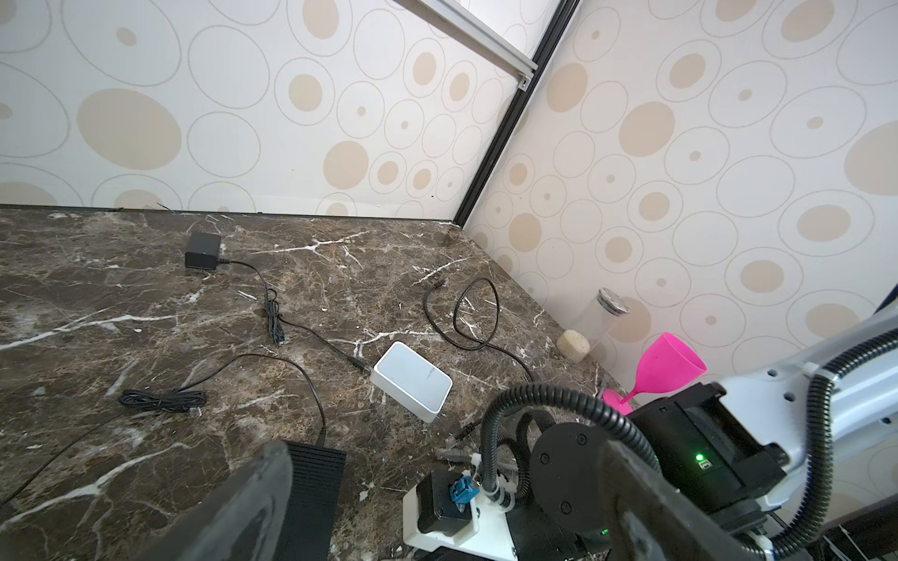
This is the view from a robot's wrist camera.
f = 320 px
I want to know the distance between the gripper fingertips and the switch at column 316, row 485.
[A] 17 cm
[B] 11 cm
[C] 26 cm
[C]

